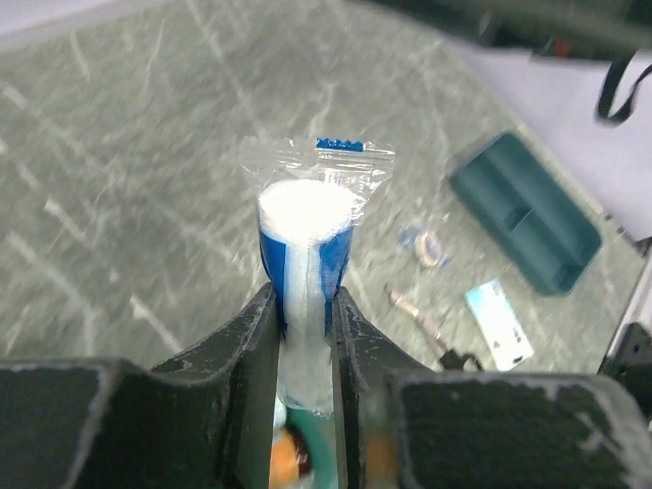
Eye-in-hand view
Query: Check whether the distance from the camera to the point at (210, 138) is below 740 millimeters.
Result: Yes.
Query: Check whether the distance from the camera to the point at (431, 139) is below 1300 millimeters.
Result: Yes.
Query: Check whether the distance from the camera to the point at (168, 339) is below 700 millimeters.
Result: Yes.
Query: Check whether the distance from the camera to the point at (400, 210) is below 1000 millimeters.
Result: Yes.
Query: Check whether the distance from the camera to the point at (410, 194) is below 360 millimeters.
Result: No.
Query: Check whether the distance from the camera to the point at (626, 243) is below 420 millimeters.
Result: No.
